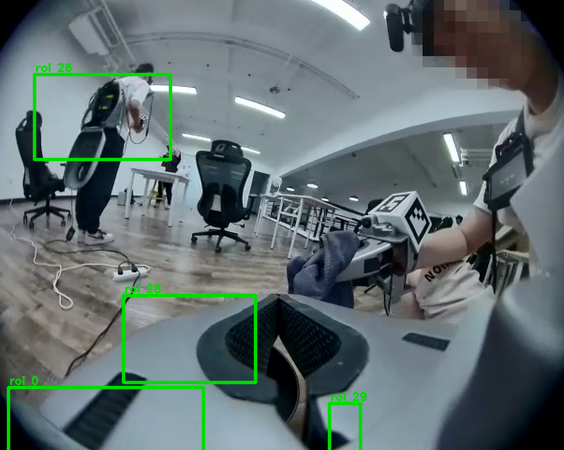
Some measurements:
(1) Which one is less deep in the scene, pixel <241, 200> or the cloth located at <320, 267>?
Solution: the cloth located at <320, 267>
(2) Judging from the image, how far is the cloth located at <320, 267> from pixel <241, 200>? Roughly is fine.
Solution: 131 centimeters
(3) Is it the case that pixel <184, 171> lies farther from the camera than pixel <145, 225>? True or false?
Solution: true
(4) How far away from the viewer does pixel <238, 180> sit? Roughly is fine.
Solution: 122 centimeters
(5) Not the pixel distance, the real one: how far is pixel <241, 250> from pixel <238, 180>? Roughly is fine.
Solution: 79 centimeters
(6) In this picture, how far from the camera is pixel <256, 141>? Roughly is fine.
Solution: 456 centimeters
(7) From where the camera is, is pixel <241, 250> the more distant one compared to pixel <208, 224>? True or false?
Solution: true
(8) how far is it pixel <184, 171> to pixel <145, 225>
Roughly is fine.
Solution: 102 centimeters
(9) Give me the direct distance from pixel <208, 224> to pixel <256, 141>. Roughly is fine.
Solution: 438 centimeters
